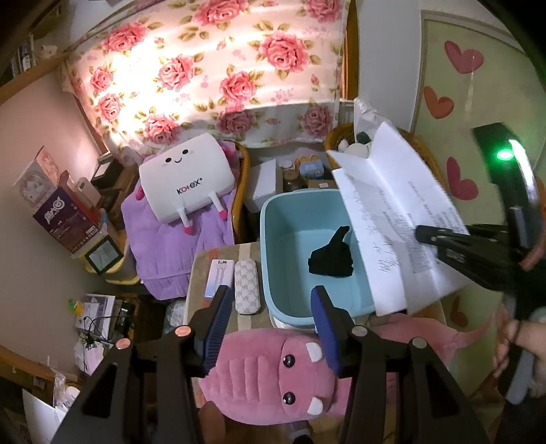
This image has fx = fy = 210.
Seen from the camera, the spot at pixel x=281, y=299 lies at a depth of 49.3 centimetres.
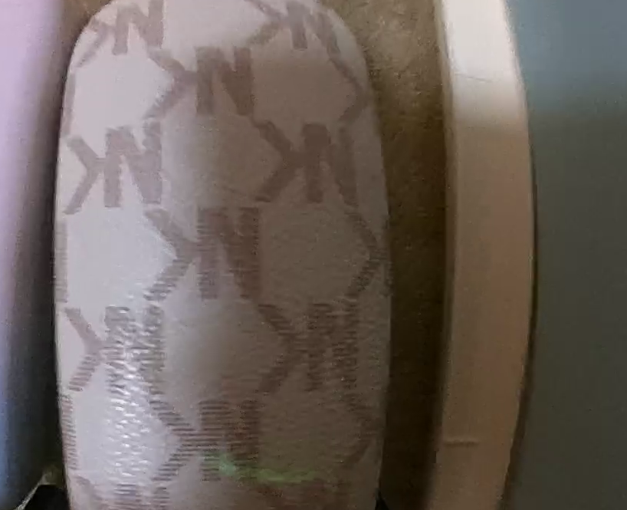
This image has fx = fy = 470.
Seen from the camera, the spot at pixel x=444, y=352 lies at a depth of 11.9 centimetres.
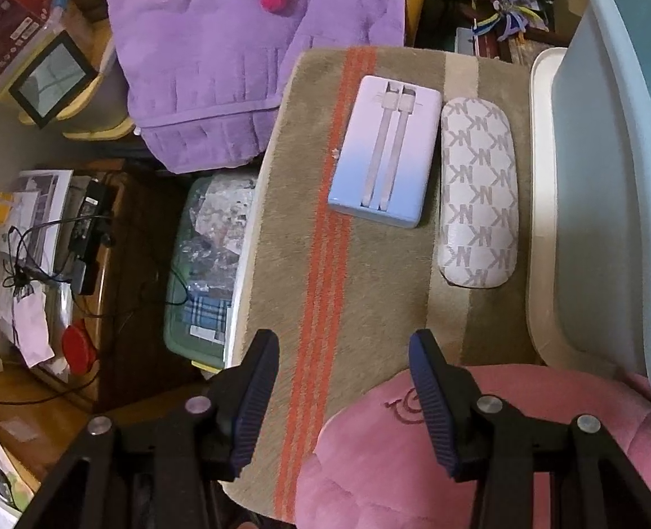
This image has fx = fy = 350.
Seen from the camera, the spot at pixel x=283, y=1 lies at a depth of 39.1 centimetres.
